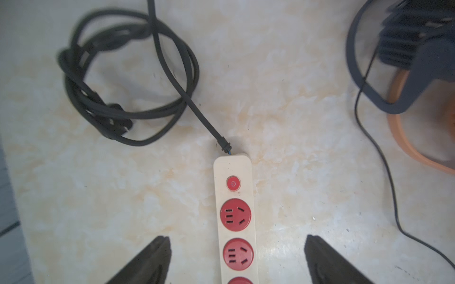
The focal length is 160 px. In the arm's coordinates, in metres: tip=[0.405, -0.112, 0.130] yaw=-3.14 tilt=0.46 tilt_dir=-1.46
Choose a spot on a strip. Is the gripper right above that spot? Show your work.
Strip: at (235, 221)
Spot straight below the gripper: (236, 194)
Offset right in the image ≈ -0.001 m
Offset up in the image ≈ -0.029 m
Image right, in the arm's axes = (cos(yaw), sin(yaw)) = (cos(-3.14), sin(-3.14)) = (-1.000, -0.002)
Image up, in the arm's axes = (-sin(yaw), cos(yaw)) = (0.002, -1.000)
Move = offset right × image right + offset up × image up = -0.001 × (-1.000, -0.002) + (-0.029) × (0.002, -1.000) = (0.001, 0.029) m
Target = tip + move = (0.405, -0.112) + (0.001, 0.029) = (0.406, -0.083) m
Length of the move = √(0.001² + 0.029²) = 0.029 m
Lined up (within 0.02 m)? 0.029 ≥ 0.02, so no
